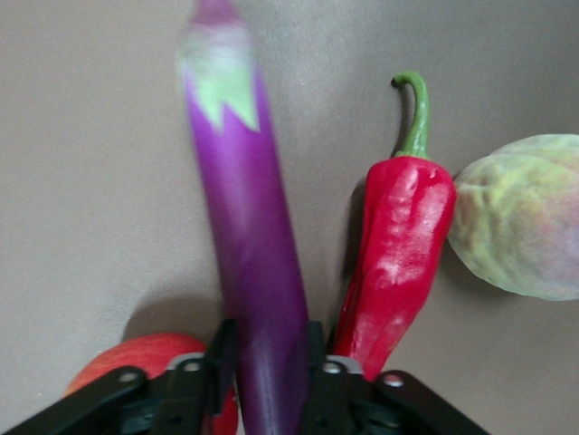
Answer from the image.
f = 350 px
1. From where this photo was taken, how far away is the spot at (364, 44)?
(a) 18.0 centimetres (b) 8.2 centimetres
(a)
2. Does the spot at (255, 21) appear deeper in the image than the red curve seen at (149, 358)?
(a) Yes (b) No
(a)
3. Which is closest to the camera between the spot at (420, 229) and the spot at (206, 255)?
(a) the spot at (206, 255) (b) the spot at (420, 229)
(b)
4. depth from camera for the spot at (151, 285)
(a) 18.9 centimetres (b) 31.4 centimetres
(a)
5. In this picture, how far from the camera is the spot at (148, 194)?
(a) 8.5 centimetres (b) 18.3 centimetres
(b)
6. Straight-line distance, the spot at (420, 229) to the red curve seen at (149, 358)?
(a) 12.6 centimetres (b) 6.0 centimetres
(a)
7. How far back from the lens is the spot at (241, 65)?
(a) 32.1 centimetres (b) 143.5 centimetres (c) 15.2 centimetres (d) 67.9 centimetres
(c)
